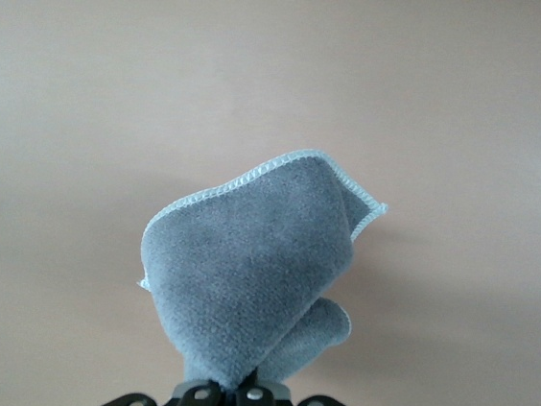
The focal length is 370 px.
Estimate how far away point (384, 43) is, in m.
0.366
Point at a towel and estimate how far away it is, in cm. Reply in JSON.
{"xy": [241, 256], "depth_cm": 14.6}
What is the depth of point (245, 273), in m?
0.141
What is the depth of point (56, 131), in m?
0.421
